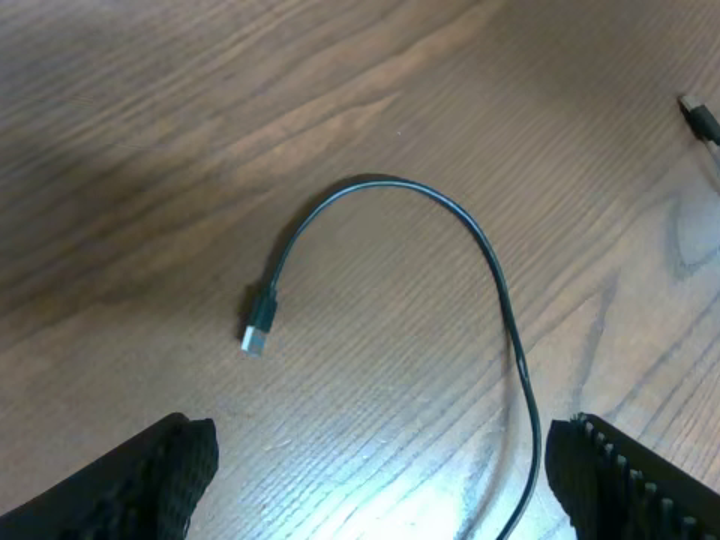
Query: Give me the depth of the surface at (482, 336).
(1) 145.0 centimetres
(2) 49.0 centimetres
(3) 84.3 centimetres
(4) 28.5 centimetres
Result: (4) 28.5 centimetres
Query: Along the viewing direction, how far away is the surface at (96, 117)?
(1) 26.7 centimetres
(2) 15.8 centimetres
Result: (1) 26.7 centimetres
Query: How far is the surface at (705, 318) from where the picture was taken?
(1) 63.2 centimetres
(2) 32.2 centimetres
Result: (2) 32.2 centimetres
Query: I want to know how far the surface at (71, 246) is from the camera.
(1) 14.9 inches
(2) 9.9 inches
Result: (2) 9.9 inches
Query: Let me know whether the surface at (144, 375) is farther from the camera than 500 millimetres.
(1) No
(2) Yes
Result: (1) No
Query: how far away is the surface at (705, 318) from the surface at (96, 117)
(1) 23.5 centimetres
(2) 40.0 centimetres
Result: (2) 40.0 centimetres
